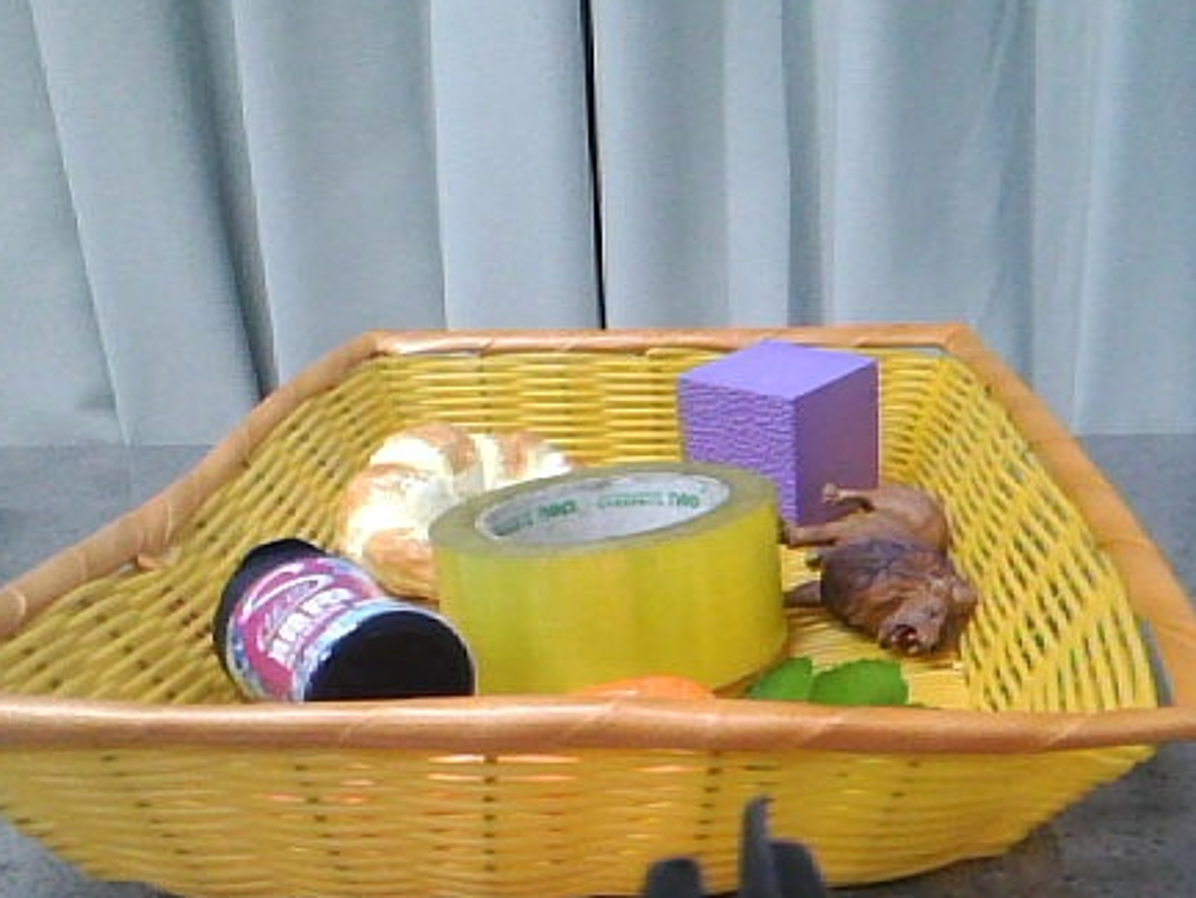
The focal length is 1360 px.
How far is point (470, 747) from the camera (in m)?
0.26
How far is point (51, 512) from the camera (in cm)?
66.1
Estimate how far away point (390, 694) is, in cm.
35.4
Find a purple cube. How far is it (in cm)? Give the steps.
Pixel: (780, 424)
Endpoints: (683, 432), (879, 432)
Span in pixels = 879 - 683 = 196 px
Actual span: about 8.0 cm
Distance from the camera = focal length * actual span / span in pixels = 1360 * 8.0 / 196 = 55.5 cm
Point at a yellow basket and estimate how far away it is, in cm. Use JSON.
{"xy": [523, 786], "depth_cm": 27.6}
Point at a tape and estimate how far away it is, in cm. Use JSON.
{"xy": [609, 576], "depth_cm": 38.2}
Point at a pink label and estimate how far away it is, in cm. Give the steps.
Pixel: (330, 628)
Endpoints: (238, 680), (351, 567)
Span in pixels = sqrt((351 - 238)^2 + (680 - 567)^2) = 160 px
Actual span: about 4.4 cm
Distance from the camera = focal length * actual span / span in pixels = 1360 * 4.4 / 160 = 37.4 cm
